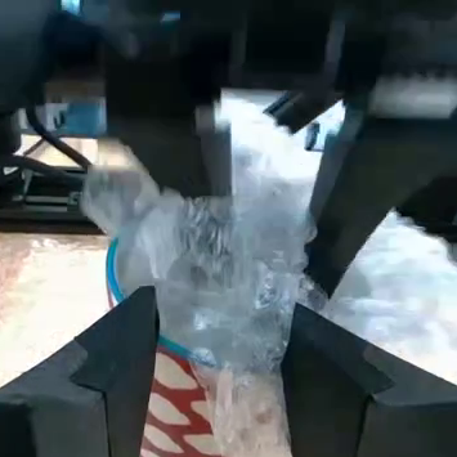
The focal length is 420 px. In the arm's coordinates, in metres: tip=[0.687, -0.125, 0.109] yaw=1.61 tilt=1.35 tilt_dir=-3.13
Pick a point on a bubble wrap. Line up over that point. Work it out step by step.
Bubble wrap: pixel (234, 276)
Going straight down, the gripper lands at: (212, 308)
Offset right in the image ≈ 0.005 m
Offset up in the image ≈ 0.003 m
Image right, in the arm's axes = (cos(yaw), sin(yaw)) = (cos(1.61), sin(1.61)) = (-0.039, 0.999)
Image up, in the arm's axes = (-sin(yaw), cos(yaw)) = (-0.999, -0.039)
Move = offset right × image right + offset up × image up = 0.005 × (-0.039, 0.999) + 0.003 × (-0.999, -0.039) = (-0.003, 0.005) m
New position = tip + move = (0.687, -0.125) + (-0.003, 0.005) = (0.684, -0.120) m
Length of the move = √((-0.003)² + 0.005²) = 0.006 m
Lined up to begin with (within 0.02 m)? 0.006 < 0.02, so yes
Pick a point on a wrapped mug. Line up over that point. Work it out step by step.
Wrapped mug: pixel (177, 388)
Going straight down, the gripper lands at: (212, 308)
Offset right in the image ≈ -0.008 m
Offset up in the image ≈ -0.013 m
Image right, in the arm's axes = (cos(yaw), sin(yaw)) = (cos(1.61), sin(1.61)) = (-0.039, 0.999)
Image up, in the arm's axes = (-sin(yaw), cos(yaw)) = (-0.999, -0.039)
Move = offset right × image right + offset up × image up = -0.008 × (-0.039, 0.999) + (-0.013) × (-0.999, -0.039) = (0.013, -0.007) m
New position = tip + move = (0.687, -0.125) + (0.013, -0.007) = (0.700, -0.132) m
Length of the move = √(0.013² + (-0.007)²) = 0.015 m
Lined up to begin with (within 0.02 m)? 0.015 < 0.02, so yes
